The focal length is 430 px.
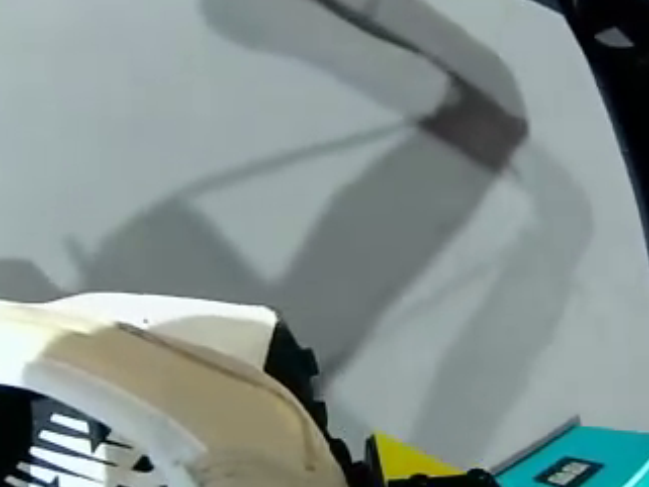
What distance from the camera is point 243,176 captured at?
34.9 cm

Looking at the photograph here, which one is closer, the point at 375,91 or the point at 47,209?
the point at 47,209

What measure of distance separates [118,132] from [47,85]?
9.0 centimetres

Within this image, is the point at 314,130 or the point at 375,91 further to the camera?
the point at 375,91

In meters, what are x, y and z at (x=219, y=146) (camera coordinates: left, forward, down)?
(0.089, 0.347, -0.082)

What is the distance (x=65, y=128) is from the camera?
303mm

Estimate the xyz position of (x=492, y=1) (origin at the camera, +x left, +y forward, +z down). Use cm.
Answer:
(-24.1, 53.2, -37.1)

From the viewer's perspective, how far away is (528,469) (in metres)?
0.353

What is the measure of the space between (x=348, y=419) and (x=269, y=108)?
0.279 meters

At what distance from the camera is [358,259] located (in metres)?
0.369

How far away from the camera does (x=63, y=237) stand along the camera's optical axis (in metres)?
0.288

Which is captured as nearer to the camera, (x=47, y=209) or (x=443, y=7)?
(x=47, y=209)

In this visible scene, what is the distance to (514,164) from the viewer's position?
18.27 inches

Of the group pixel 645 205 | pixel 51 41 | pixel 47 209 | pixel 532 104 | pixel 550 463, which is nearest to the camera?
pixel 47 209

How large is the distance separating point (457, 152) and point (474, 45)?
0.579 feet

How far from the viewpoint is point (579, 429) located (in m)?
0.405

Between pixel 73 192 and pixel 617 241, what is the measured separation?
0.665m

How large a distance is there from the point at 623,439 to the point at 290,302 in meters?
0.374

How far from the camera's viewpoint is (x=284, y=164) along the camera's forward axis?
0.363 m

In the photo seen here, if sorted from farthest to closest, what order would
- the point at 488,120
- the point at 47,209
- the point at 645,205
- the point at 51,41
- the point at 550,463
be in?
the point at 645,205 > the point at 488,120 > the point at 550,463 > the point at 51,41 > the point at 47,209

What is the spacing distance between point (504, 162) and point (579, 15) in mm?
2396

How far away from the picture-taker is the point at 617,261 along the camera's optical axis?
1.675 feet

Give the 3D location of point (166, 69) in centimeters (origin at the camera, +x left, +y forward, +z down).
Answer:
(14.2, 34.4, -15.7)
